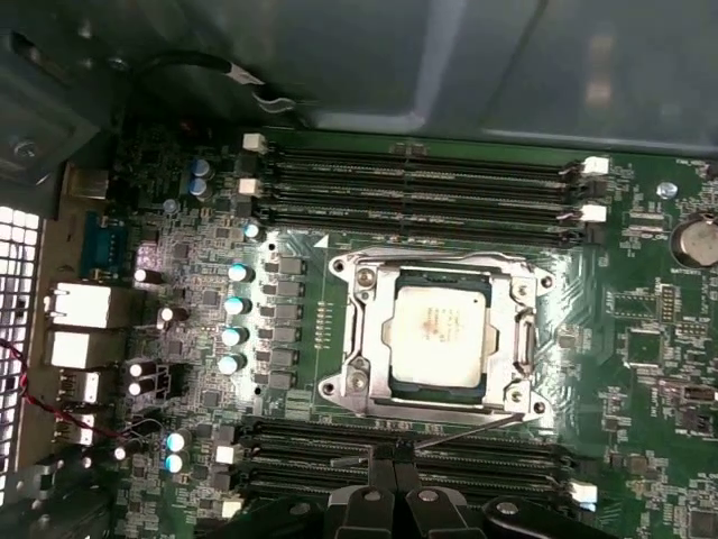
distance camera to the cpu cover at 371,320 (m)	0.197
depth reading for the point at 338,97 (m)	0.187
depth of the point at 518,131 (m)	0.197
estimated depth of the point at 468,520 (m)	0.102
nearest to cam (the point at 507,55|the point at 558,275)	point at 507,55
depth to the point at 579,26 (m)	0.124
